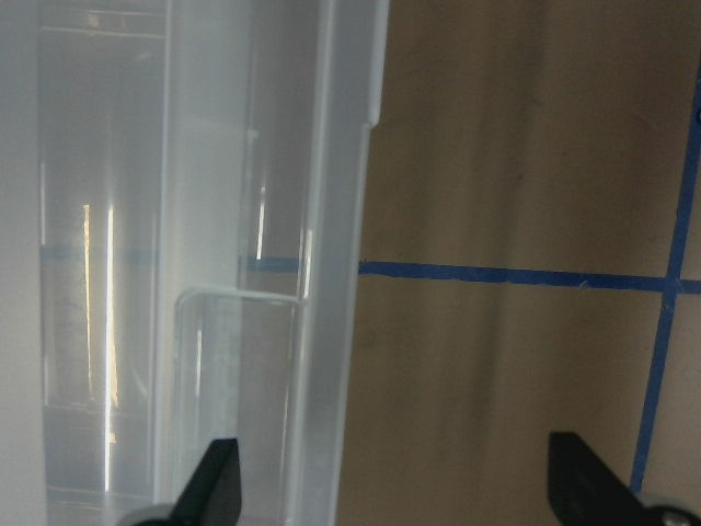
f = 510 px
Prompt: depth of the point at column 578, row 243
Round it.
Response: The range from the camera to the point at column 578, row 243 is 0.34 m.

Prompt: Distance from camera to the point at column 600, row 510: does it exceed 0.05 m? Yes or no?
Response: Yes

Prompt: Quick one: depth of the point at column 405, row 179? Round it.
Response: In this image, the depth of the point at column 405, row 179 is roughly 0.33 m.

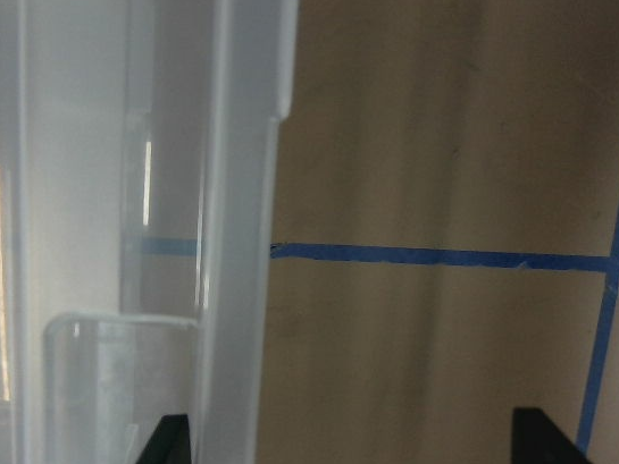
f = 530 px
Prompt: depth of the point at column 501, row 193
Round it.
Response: The range from the camera to the point at column 501, row 193 is 0.32 m.

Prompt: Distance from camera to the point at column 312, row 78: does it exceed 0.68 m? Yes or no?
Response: No

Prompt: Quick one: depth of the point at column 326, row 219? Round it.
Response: In this image, the depth of the point at column 326, row 219 is roughly 0.32 m.

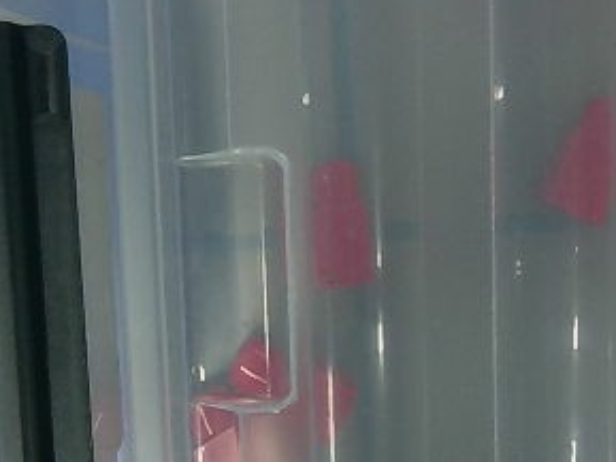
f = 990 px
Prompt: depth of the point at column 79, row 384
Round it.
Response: The range from the camera to the point at column 79, row 384 is 0.33 m.

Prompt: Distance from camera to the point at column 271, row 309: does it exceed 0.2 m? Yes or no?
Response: Yes

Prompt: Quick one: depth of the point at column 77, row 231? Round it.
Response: In this image, the depth of the point at column 77, row 231 is roughly 0.33 m.

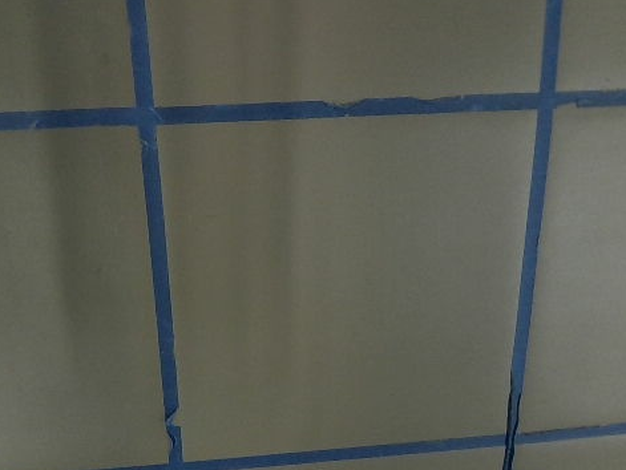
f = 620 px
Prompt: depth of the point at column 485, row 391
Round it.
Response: The range from the camera to the point at column 485, row 391 is 0.44 m.

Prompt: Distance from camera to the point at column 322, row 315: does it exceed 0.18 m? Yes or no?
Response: Yes

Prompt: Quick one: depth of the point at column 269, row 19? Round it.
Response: In this image, the depth of the point at column 269, row 19 is roughly 0.35 m.

